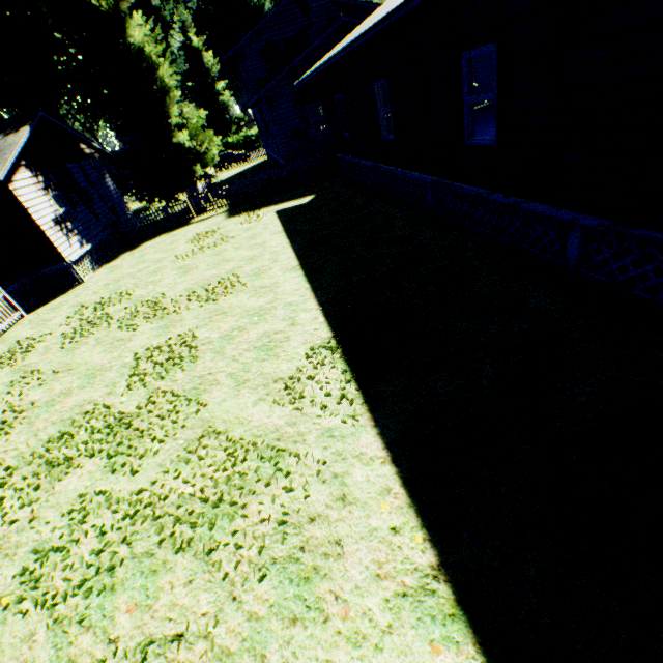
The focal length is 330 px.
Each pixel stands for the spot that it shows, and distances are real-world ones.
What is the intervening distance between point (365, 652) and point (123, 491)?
3.77 m

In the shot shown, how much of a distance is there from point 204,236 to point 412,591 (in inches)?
612

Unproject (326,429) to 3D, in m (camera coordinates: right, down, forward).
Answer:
(-0.06, 1.35, 4.56)

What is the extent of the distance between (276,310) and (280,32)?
27873 mm

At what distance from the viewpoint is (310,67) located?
1830 centimetres

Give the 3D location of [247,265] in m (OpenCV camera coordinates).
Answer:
(-2.74, -2.14, 10.77)

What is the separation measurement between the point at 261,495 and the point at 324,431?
3.64 feet

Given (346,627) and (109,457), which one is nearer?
(346,627)

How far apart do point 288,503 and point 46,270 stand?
1603 cm

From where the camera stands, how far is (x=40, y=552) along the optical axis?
165 inches

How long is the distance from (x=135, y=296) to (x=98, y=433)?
22.2 ft

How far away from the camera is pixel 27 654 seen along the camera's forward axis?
332 cm

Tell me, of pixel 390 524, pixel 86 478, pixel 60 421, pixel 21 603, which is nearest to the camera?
pixel 390 524

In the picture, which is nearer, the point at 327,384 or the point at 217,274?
the point at 327,384

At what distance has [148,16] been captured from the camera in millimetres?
25531

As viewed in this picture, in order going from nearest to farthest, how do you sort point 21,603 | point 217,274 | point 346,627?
point 346,627 < point 21,603 < point 217,274

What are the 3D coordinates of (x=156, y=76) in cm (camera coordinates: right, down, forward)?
(-1014, -1484, 1927)

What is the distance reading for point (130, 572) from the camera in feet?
12.2

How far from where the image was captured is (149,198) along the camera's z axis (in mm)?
22875

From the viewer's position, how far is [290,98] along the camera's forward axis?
18797 millimetres

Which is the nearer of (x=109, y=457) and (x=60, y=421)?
(x=109, y=457)

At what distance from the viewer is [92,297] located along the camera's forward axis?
41.3 ft

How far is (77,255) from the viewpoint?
14680 millimetres
